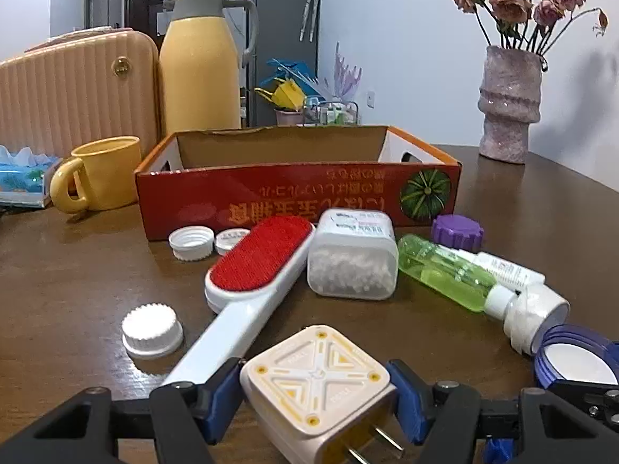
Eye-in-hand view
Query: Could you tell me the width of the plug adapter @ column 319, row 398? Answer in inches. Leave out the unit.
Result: 1.7
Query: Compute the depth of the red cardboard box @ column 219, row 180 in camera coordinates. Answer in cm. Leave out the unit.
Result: 34.8
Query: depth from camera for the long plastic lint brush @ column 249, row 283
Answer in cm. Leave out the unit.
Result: 25.9
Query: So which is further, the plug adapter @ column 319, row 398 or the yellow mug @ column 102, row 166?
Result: yellow mug
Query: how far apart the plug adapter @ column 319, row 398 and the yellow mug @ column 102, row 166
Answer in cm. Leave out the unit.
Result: 43.0
